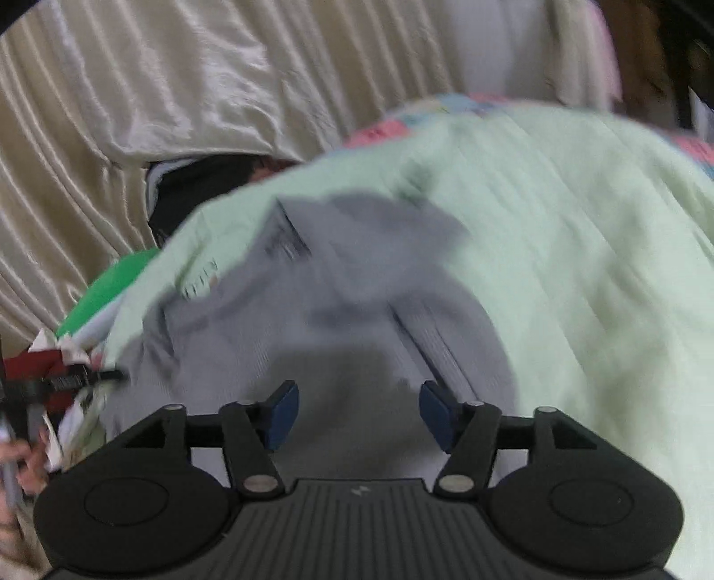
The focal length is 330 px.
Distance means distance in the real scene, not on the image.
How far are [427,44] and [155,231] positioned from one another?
4.089 ft

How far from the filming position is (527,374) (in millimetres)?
257

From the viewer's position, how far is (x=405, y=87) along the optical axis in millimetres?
1126

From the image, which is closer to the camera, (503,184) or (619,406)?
(619,406)

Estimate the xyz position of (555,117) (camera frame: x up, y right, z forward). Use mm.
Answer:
(241, 244, 313)

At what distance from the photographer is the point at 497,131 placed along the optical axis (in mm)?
355

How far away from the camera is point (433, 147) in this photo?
0.388m

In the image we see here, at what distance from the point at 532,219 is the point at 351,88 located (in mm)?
1012

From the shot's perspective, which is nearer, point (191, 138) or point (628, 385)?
point (628, 385)

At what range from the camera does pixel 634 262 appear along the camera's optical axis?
0.224 meters

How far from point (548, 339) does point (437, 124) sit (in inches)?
12.66

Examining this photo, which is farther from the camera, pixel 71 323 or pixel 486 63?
pixel 486 63

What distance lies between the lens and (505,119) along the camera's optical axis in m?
0.355

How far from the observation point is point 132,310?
47.8 centimetres

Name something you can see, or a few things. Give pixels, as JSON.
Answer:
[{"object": "ribbed band", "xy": [431, 344]}]

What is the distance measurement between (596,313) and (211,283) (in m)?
0.508

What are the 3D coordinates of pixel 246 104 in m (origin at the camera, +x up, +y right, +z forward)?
(0.507, -0.274, 0.674)

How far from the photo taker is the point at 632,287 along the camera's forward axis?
0.723 feet
